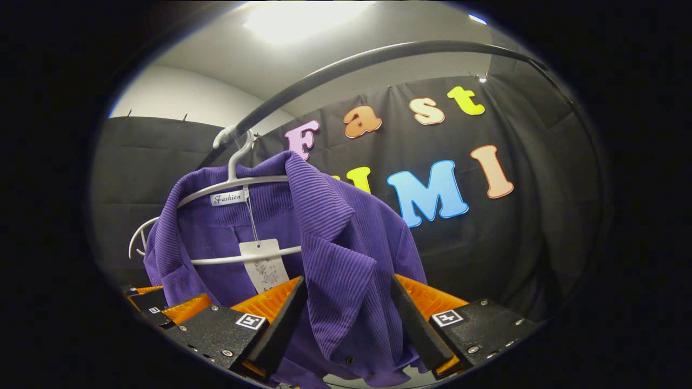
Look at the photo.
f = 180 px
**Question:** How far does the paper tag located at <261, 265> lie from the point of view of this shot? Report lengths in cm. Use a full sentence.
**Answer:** The paper tag located at <261, 265> lies at roughly 18.4cm from the camera.

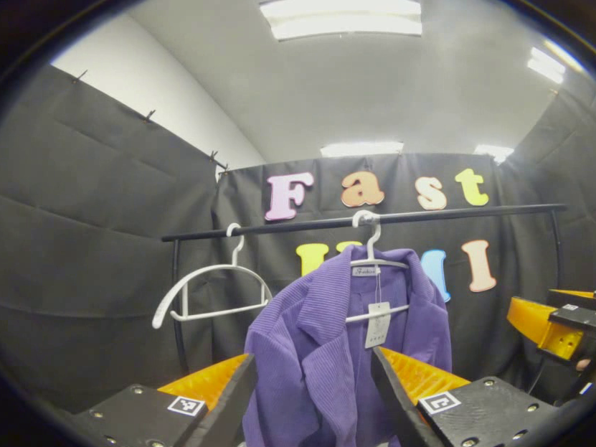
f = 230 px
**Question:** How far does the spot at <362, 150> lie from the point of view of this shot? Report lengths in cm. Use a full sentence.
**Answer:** The spot at <362, 150> lies at roughly 273.6cm from the camera.

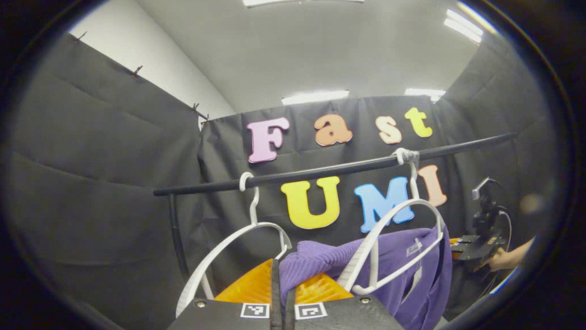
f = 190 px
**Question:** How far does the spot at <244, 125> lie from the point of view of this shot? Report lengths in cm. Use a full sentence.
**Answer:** The spot at <244, 125> lies at roughly 117.6cm from the camera.

